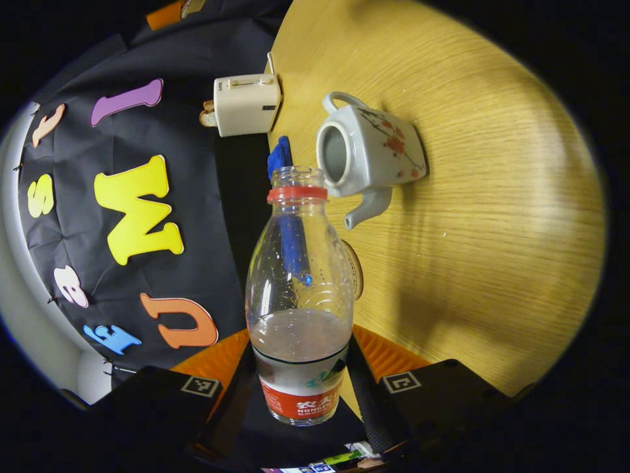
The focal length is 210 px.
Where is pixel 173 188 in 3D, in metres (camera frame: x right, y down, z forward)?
(-0.410, -0.162, 0.498)

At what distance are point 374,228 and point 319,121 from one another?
0.210 m

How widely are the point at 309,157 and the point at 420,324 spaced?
33.8cm

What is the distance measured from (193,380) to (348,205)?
0.885 feet

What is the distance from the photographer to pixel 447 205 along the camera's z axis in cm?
14.2

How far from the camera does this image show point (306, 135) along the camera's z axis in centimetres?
34.1

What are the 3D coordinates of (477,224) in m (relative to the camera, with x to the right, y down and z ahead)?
(0.118, -0.011, 0.118)

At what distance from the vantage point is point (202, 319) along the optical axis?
59.1 cm

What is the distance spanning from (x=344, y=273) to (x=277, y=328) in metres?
0.045

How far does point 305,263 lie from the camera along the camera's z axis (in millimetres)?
93

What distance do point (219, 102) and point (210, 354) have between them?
45.3 cm

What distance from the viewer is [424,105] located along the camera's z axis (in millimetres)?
124

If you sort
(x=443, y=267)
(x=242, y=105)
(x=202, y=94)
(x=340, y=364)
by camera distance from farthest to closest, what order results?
1. (x=202, y=94)
2. (x=242, y=105)
3. (x=443, y=267)
4. (x=340, y=364)

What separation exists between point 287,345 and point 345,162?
0.462 feet

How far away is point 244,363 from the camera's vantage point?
0.287 feet

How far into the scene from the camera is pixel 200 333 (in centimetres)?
59.6

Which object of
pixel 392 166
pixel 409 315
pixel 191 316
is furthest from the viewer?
pixel 191 316

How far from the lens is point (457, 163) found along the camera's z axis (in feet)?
0.398

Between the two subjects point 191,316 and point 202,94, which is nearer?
point 202,94

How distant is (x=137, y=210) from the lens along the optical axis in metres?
0.467

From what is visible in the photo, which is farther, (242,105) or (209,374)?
(242,105)

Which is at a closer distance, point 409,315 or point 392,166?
point 392,166

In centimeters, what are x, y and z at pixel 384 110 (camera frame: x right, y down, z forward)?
(7.2, -14.4, 16.7)
